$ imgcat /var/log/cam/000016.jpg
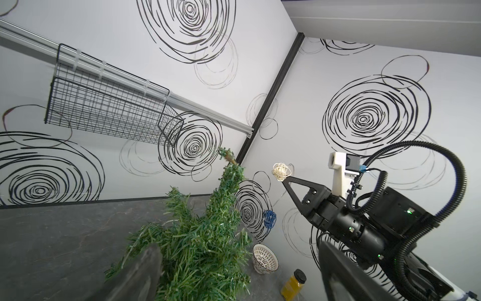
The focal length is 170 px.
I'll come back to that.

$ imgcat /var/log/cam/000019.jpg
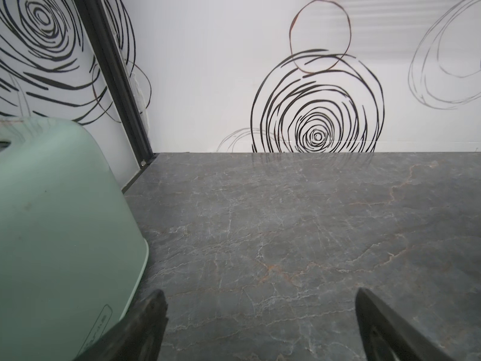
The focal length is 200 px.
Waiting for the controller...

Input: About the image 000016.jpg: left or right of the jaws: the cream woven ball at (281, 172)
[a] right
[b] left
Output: [a] right
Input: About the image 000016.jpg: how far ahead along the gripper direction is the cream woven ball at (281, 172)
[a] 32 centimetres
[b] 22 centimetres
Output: [b] 22 centimetres
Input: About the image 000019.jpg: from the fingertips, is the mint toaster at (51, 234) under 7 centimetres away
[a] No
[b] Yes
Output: [a] No
